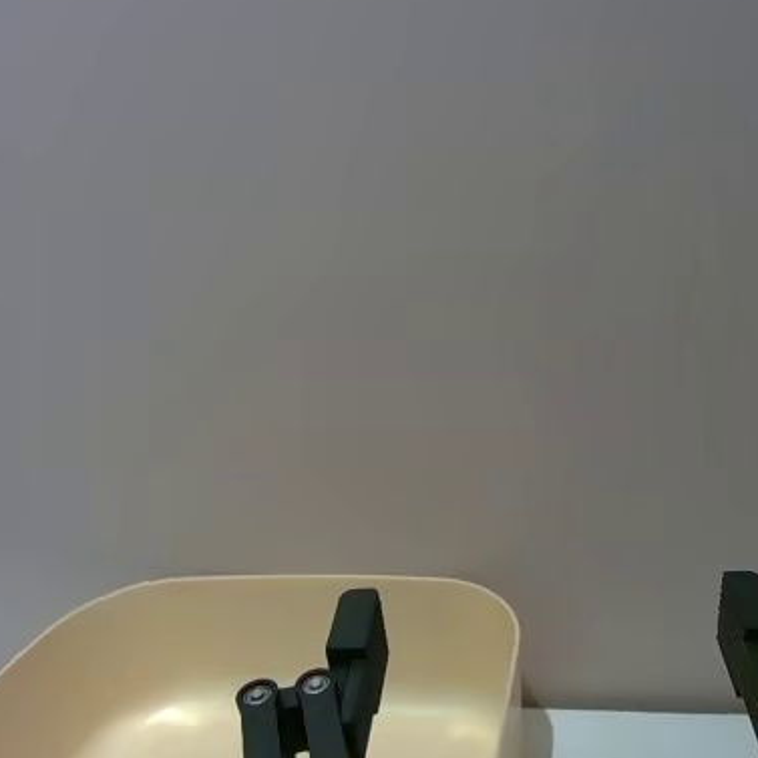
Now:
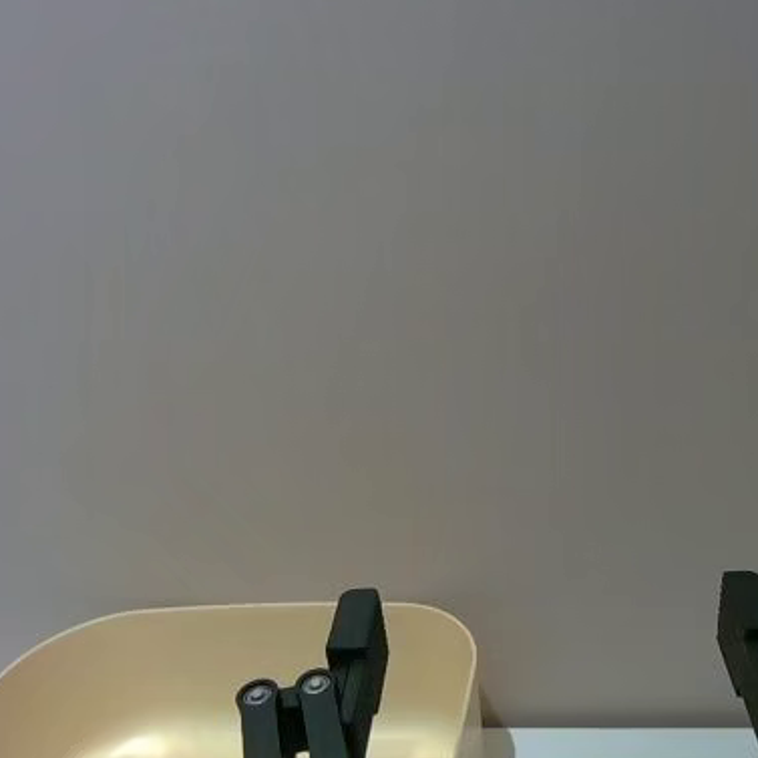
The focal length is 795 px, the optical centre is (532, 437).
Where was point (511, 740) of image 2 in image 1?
[549, 722]
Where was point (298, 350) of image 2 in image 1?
[340, 313]
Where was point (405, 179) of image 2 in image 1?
[458, 131]
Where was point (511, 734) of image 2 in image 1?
[549, 716]
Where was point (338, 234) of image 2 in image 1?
[386, 189]
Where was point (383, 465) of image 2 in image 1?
[425, 435]
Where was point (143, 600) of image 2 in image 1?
[173, 570]
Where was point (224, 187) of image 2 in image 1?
[266, 138]
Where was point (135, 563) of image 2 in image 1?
[166, 533]
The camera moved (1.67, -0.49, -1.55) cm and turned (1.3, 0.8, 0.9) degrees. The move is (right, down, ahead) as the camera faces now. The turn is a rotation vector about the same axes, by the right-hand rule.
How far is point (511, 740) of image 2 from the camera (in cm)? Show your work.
Same point in image 1: (549, 722)
Lens distortion: small
Without the rotation = (549, 722) rotated by (-1.3, -0.8, -0.9) degrees = (543, 742)
Shift in x = 543 - 511 = 32 px
Pixels from centre = 543 - 532 = 11 px
Depth = (focal length * move right - pixels from centre * move ahead) / shift = (795 * 1.67 - 11 * (-1.55)) / 32 = (1327.65 - (-17.05)) / 32 = 1344.7 / 32 = 42.0 cm
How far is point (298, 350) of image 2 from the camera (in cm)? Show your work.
Same point in image 1: (340, 313)
Lens distortion: small
Without the rotation = (340, 313) rotated by (-1.3, -0.8, -0.9) degrees = (327, 334)
Shift in x = 327 - 298 = 29 px
Pixels from centre = 327 - 532 = -205 px
Depth = (focal length * move right - pixels from centre * move ahead) / shift = (795 * 1.67 - (-205) * (-1.55)) / 29 = (1327.65 - 317.75) / 29 = 1009.9 / 29 = 34.8 cm
